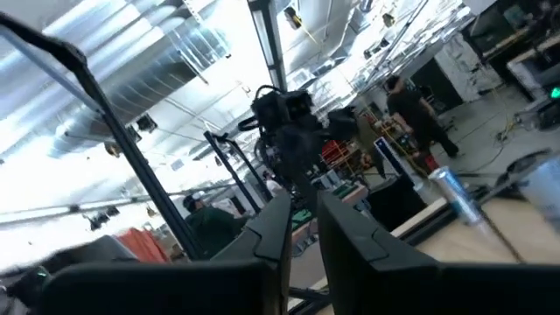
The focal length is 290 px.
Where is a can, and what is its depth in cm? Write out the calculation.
Location: (453, 192)
Edge pixels: (436, 169), (477, 222)
Size in pixels = √((477 - 436)² + (222 - 169)²) = 67 px
Actual size ≈ 14.5 cm
Distance = focal length · actual size / size in pixels = 290 · 14.5 / 67 = 62.8 cm
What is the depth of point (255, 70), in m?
3.936
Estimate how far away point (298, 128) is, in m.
0.448
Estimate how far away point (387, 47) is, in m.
4.652
